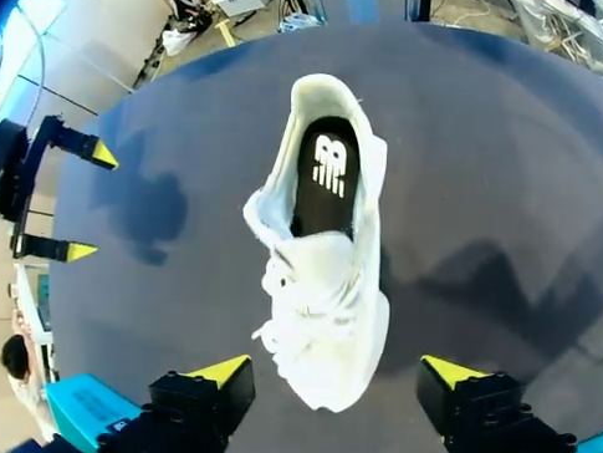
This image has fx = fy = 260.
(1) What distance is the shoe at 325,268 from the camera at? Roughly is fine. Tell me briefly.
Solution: The camera is separated from the shoe at 325,268 by 0.17 metres.
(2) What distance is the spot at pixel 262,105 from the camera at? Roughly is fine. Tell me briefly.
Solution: The camera is separated from the spot at pixel 262,105 by 0.33 metres.
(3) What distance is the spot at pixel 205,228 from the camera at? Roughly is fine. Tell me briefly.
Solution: The camera is separated from the spot at pixel 205,228 by 0.32 metres.
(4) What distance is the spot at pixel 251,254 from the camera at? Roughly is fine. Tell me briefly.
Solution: The camera is separated from the spot at pixel 251,254 by 0.29 metres.
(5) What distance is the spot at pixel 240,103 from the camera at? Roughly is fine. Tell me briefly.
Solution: The camera is separated from the spot at pixel 240,103 by 0.35 metres.
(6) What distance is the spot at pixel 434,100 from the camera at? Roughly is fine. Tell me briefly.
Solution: The camera is separated from the spot at pixel 434,100 by 0.26 metres.
